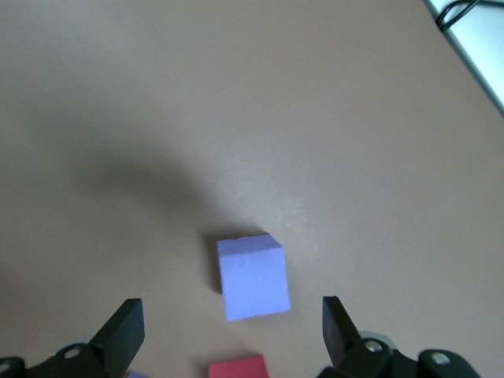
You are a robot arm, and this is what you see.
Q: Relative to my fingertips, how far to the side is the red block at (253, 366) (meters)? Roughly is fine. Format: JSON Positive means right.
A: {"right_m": 0.01}
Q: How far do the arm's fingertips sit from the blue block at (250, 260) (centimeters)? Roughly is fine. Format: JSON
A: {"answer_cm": 11}
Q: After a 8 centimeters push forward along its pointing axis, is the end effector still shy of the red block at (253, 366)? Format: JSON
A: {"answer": true}
